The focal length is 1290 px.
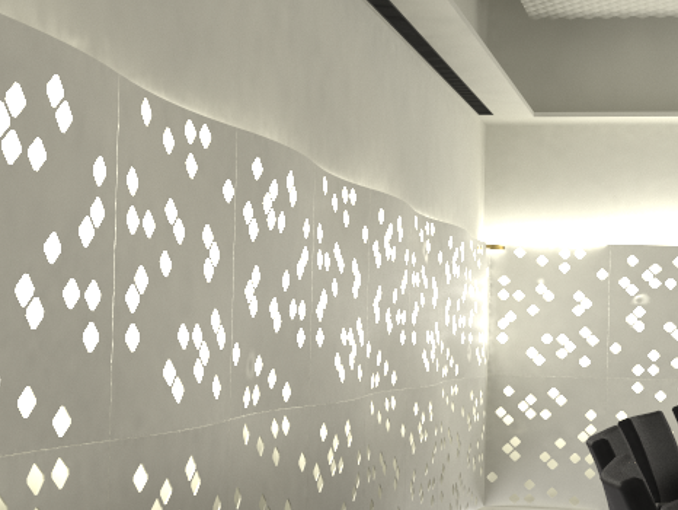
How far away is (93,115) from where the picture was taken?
226 centimetres

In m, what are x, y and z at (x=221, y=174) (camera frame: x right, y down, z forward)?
(-0.25, -0.17, 2.87)

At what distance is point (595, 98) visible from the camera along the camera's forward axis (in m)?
6.42

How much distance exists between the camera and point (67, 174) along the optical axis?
2.17 m

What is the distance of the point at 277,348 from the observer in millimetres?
3259

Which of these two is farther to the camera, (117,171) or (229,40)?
(229,40)

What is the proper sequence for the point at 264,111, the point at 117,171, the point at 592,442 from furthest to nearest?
the point at 264,111 → the point at 592,442 → the point at 117,171

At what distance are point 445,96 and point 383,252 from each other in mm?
1522

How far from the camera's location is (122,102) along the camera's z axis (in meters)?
2.39

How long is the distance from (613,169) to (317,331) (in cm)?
323

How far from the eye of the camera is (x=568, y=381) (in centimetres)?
621

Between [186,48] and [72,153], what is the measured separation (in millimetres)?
709

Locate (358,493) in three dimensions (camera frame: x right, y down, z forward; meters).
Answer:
(0.06, 0.74, 3.98)

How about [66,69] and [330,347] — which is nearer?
[66,69]

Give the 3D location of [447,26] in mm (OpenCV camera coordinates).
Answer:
(378, -790, 4510)

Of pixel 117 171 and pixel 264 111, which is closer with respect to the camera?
pixel 117 171

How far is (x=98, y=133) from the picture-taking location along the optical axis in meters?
2.28

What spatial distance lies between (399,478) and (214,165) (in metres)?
2.00

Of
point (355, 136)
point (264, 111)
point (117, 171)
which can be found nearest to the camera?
point (117, 171)

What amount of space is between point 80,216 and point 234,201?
73cm

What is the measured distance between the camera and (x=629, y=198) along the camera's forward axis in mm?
6343

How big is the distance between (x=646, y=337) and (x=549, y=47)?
1.55 m

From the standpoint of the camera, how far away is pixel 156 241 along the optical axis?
2.53 m
